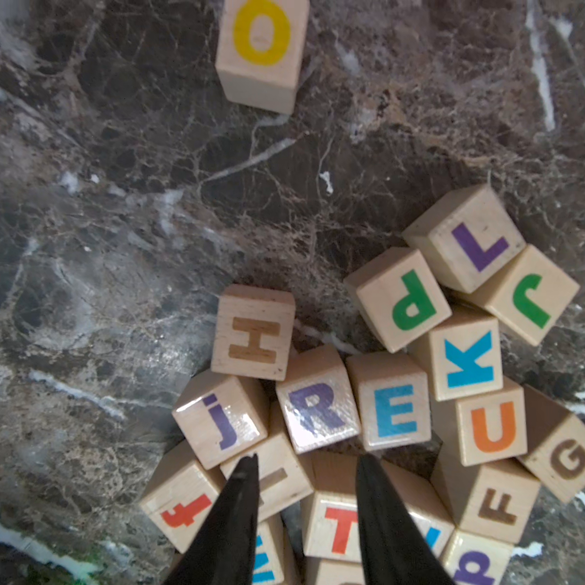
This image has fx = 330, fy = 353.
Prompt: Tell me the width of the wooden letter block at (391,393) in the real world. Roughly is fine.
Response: The wooden letter block at (391,393): about 29 mm.

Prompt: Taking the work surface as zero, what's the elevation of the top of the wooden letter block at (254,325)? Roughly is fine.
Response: Its top is 30 mm up.

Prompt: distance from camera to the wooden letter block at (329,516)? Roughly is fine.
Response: Estimated at 139 mm.

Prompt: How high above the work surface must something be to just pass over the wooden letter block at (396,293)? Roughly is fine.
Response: Its top is 30 mm up.

